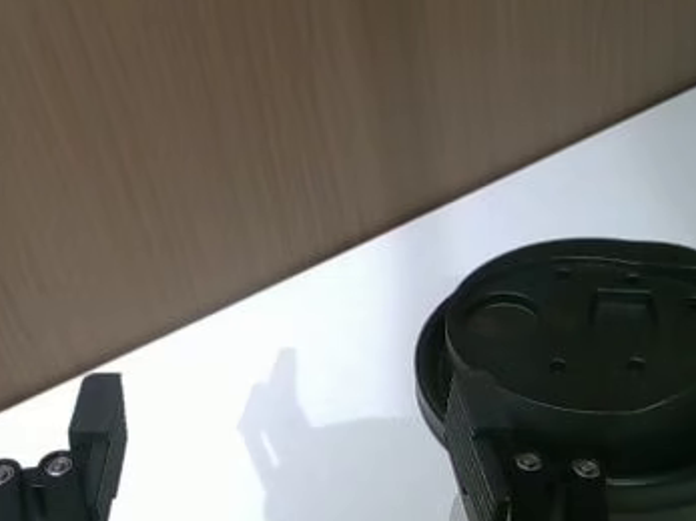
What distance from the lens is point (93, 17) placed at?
1.090 feet

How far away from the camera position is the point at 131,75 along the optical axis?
35.1 centimetres

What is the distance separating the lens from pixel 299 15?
38.5 cm

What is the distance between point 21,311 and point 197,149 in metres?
0.116

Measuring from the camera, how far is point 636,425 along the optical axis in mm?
178

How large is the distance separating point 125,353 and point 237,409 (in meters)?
0.083

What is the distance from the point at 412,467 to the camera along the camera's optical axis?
0.323 m

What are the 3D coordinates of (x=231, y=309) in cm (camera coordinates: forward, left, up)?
(42.6, 6.3, -2.6)

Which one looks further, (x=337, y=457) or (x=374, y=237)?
(x=374, y=237)

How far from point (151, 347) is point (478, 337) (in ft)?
0.813

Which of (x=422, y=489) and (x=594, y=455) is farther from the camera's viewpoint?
(x=422, y=489)

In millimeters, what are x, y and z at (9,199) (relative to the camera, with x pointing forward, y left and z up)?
(344, 154, 28)

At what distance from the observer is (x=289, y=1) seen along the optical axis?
379mm

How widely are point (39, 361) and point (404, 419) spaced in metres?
0.182

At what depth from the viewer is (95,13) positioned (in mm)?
332

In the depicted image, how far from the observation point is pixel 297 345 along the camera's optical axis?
395mm

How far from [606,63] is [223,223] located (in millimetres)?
273

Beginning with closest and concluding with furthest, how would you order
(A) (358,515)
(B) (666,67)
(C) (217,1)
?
(A) (358,515) → (C) (217,1) → (B) (666,67)

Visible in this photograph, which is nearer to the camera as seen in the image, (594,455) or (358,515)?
(594,455)

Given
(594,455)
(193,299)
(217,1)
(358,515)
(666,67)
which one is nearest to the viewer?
(594,455)

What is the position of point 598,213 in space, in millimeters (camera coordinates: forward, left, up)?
(451, -137, 26)

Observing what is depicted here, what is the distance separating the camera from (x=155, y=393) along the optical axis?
1.239ft

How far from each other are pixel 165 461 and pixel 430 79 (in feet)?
0.814
